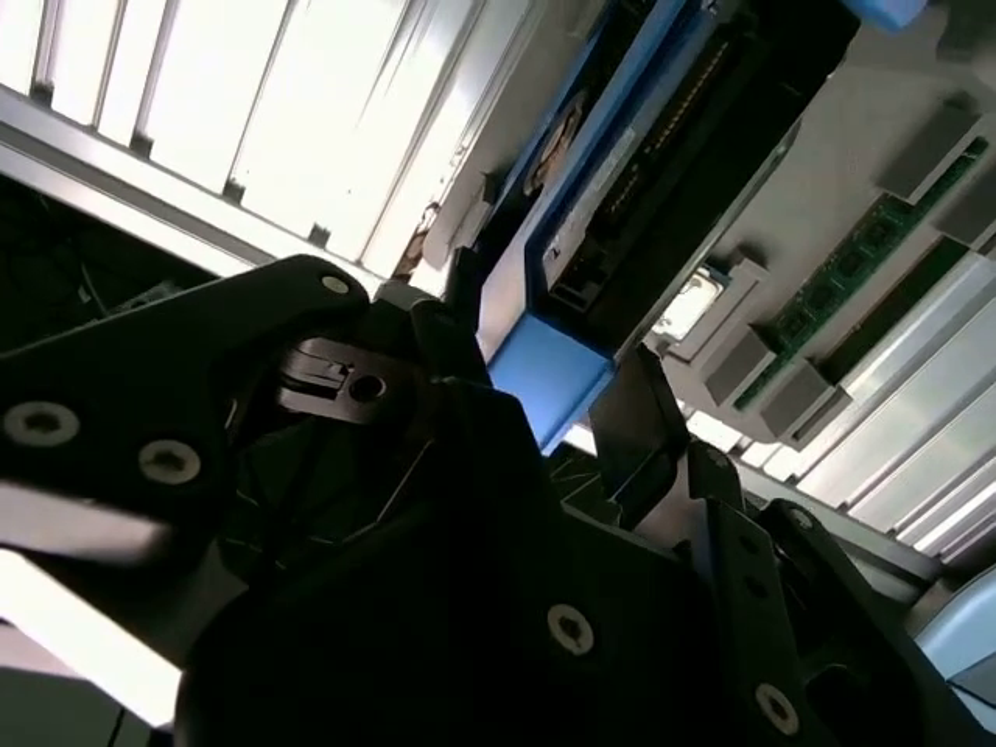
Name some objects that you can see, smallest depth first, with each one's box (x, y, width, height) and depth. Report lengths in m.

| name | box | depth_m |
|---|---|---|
| light blue plastic part | [489, 314, 126, 140] | 0.122 |
| green RAM module | [735, 139, 253, 270] | 0.244 |
| green RAM module | [817, 237, 153, 147] | 0.258 |
| light blue plastic part | [917, 570, 79, 163] | 0.351 |

